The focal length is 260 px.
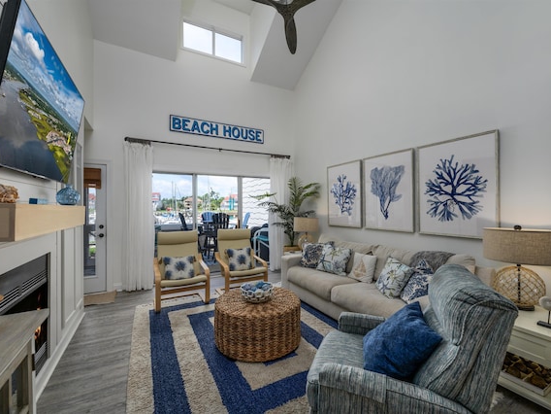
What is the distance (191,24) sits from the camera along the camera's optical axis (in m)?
4.97

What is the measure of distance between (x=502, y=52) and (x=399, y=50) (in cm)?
127

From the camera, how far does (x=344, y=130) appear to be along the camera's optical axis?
14.1ft

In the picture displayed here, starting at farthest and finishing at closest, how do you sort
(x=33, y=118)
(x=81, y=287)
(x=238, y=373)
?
1. (x=81, y=287)
2. (x=238, y=373)
3. (x=33, y=118)

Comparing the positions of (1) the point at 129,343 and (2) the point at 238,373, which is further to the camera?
(1) the point at 129,343

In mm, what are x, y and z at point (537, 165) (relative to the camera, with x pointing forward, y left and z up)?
(2203, -2311, 364)

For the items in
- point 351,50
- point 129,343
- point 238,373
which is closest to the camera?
point 238,373

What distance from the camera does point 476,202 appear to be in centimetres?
260

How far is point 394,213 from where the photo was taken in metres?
3.45

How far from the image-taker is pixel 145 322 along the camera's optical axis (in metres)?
3.06

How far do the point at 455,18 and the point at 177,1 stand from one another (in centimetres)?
375

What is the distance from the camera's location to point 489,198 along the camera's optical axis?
8.23 ft

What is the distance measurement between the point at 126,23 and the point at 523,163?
5378mm

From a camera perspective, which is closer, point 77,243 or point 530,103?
point 530,103

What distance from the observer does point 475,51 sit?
102 inches

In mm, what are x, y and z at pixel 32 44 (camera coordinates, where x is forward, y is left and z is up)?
(1564, 1401, 940)

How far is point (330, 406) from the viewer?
125 cm

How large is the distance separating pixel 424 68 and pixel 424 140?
866mm

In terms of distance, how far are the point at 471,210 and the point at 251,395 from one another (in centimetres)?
268

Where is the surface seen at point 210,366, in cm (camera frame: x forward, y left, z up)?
(218, 54, -132)

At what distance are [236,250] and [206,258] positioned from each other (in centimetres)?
172

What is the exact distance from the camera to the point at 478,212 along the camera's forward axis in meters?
2.58

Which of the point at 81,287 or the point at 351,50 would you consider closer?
the point at 81,287
